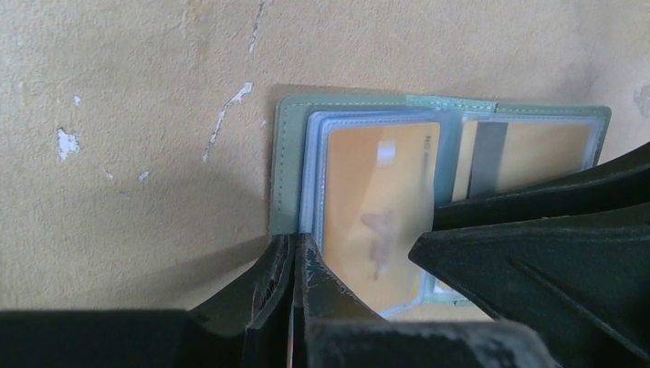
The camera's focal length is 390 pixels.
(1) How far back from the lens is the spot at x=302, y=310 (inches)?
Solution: 3.0
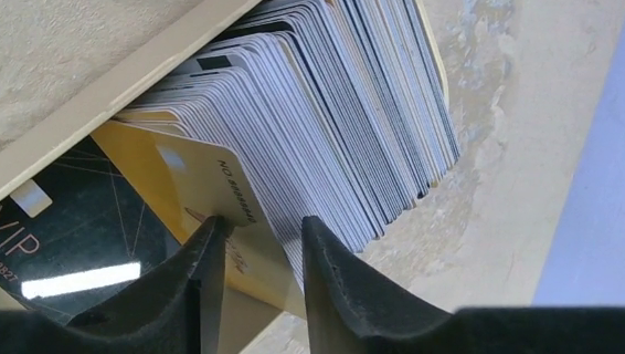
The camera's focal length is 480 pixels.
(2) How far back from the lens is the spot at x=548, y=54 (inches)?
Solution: 11.7
